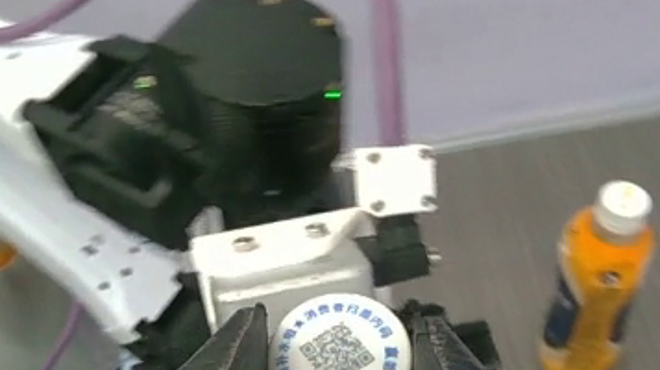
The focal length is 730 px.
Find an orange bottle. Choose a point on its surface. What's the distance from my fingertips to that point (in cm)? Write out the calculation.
Where the fingertips would meet: pixel (344, 329), depth ≈ 14.9 cm
Orange bottle: pixel (607, 241), depth ≈ 46.8 cm
Ahead = object depth - fingertip depth = 46.8 - 14.9 = 31.9 cm
Right of the fingertips ≈ 16.4 cm
Down from the fingertips ≈ -1.8 cm
Total distance = √(ahead² + right² + down²) = √(31.9² + 16.4² + (-1.8)²) = 35.9 cm
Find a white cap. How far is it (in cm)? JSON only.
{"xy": [341, 352], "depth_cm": 13.6}
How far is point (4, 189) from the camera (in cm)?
47.2
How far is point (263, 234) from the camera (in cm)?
19.5
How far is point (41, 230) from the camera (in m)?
0.482
